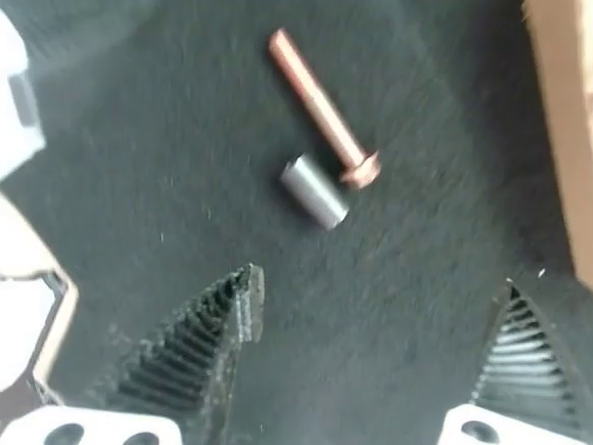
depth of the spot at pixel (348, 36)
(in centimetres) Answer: About 21.1 centimetres
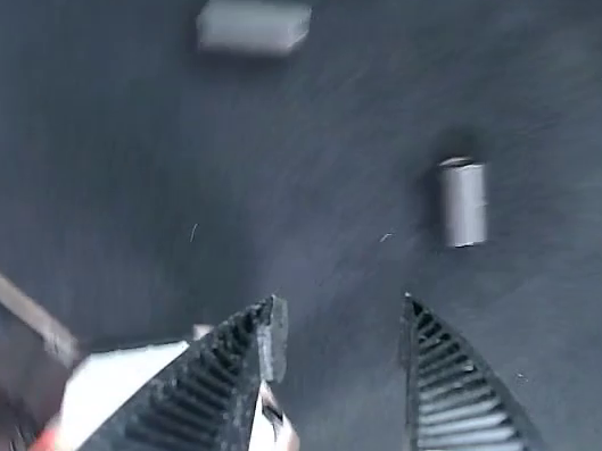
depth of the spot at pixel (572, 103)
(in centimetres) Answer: About 21.7 centimetres
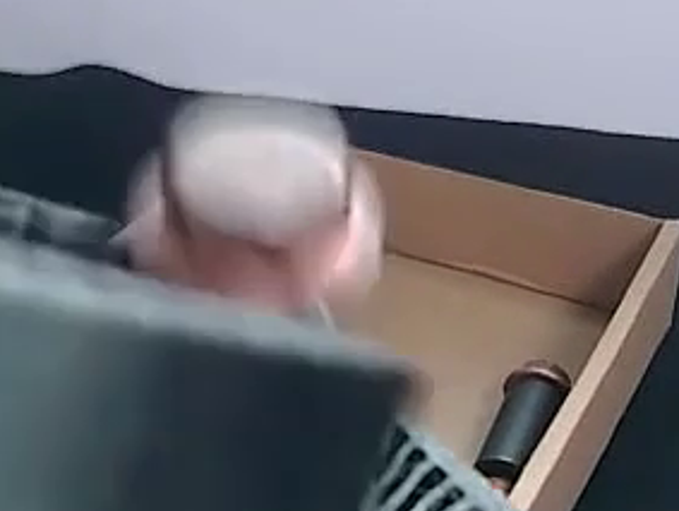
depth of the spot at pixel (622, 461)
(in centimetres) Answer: About 31.8 centimetres
